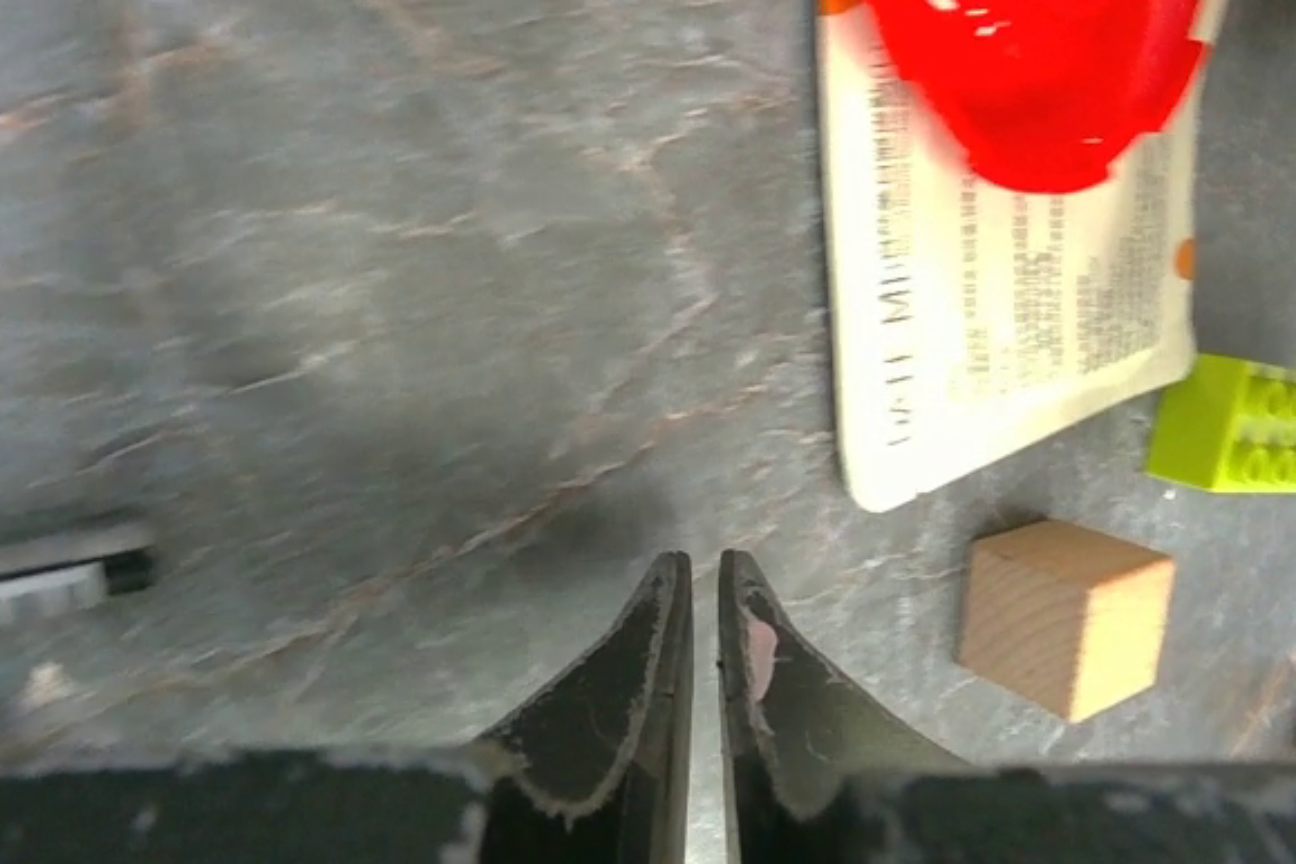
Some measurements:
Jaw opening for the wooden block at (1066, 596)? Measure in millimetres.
40 millimetres.

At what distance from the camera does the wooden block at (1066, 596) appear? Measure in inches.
7.3 inches.

